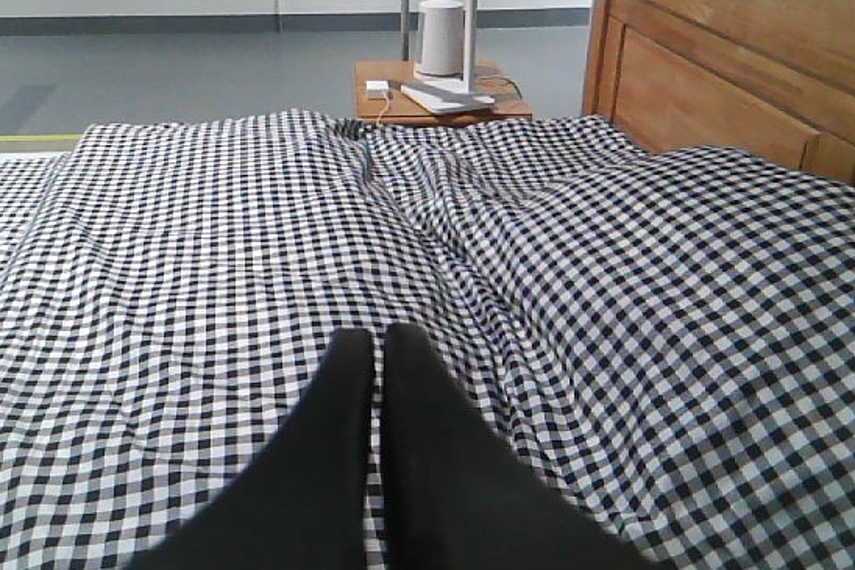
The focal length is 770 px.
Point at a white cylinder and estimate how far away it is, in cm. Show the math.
Position in the image: (440, 16)
Edge pixels: (439, 0), (439, 75)
Span in the image = 75 - 0 = 75 px
True span ~ 18.5 cm
Distance from the camera = focal length * true span / span in the image = 770 * 18.5 / 75 = 189.9 cm
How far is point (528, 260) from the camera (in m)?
0.89
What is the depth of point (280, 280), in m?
0.88
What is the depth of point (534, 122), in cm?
152.7
